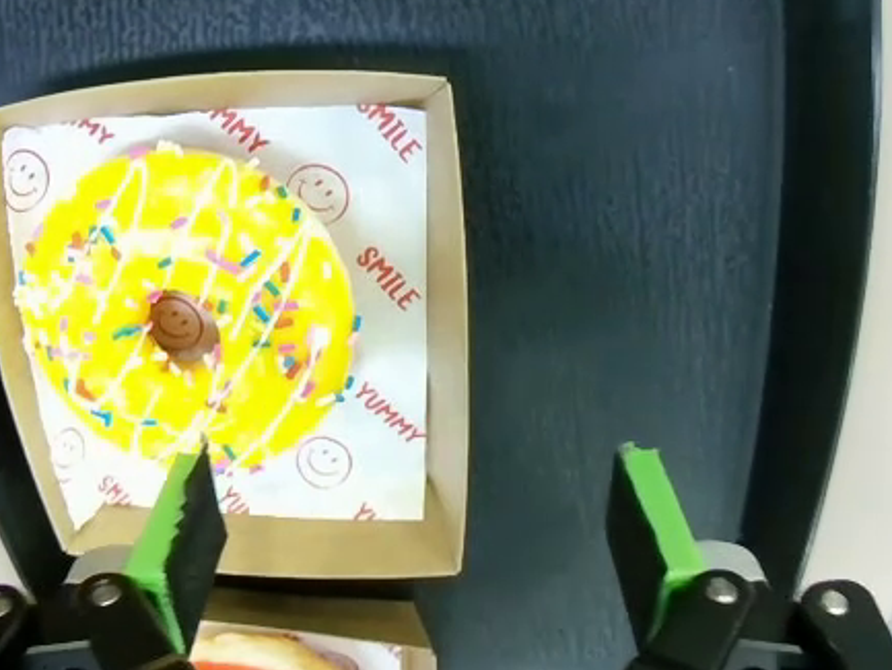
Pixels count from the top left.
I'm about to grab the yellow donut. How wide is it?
8.8cm
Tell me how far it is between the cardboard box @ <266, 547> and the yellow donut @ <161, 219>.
10.8cm
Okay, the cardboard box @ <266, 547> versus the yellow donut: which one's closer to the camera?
The yellow donut
